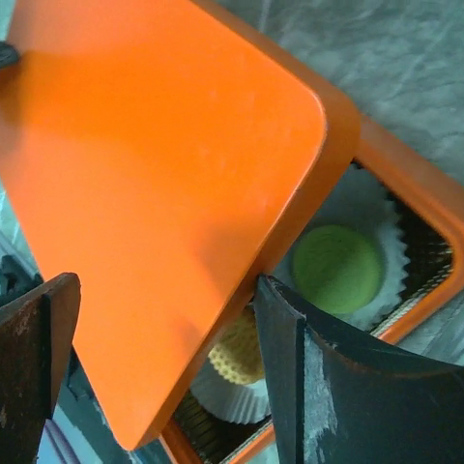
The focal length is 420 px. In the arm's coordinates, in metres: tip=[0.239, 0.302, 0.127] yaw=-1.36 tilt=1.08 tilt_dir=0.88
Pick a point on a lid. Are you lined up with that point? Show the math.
Lid: pixel (170, 139)
Where the gripper would land if lowered straight down: (203, 275)
Offset right in the picture: about -0.027 m
Offset up in the picture: about 0.054 m
Picture right, in the arm's axes = (cos(yaw), sin(yaw)) = (cos(-1.36), sin(-1.36)) = (0.209, -0.978)
Picture up, in the arm's axes = (-sin(yaw), cos(yaw)) = (0.978, 0.209)
Move = offset right * picture right + offset up * picture up = -0.027 * (0.209, -0.978) + 0.054 * (0.978, 0.209) = (0.047, 0.038) m
Target = tip + move = (0.239, 0.302) + (0.047, 0.038) = (0.286, 0.340) m
Length of the move = sqrt(0.047^2 + 0.038^2) = 0.060 m
Lined up (within 0.02 m)? 0.060 >= 0.02, so no
